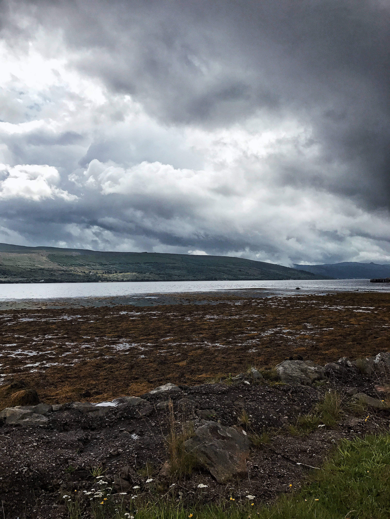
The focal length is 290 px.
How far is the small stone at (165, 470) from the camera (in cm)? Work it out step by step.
Endpoints: (166, 461), (166, 478)
Real size ~ 28.8 cm
Size in the image = 478 - 461 = 17 px
Depth = focal length * real size / size in the image = 290 * 28.8 / 17 = 491.3 cm
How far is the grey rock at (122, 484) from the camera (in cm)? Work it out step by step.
Endpoints: (118, 475), (118, 492)
Real size ~ 27.0 cm
Size in the image = 492 - 475 = 17 px
Depth = focal length * real size / size in the image = 290 * 27.0 / 17 = 460.6 cm
